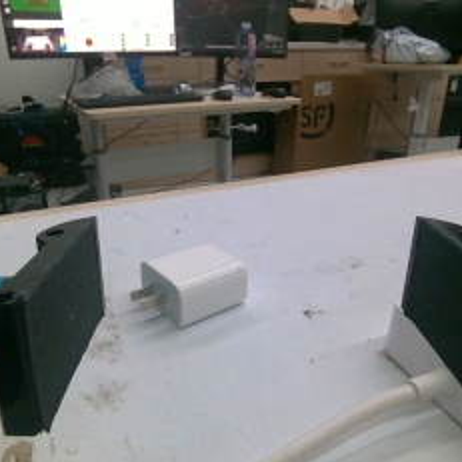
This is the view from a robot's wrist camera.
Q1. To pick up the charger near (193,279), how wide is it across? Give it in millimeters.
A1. Looks like 43 mm.

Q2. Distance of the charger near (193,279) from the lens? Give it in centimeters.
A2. Its depth is about 24.6 cm.

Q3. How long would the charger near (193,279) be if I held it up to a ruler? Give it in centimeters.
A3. Somewhere around 6.6 cm.

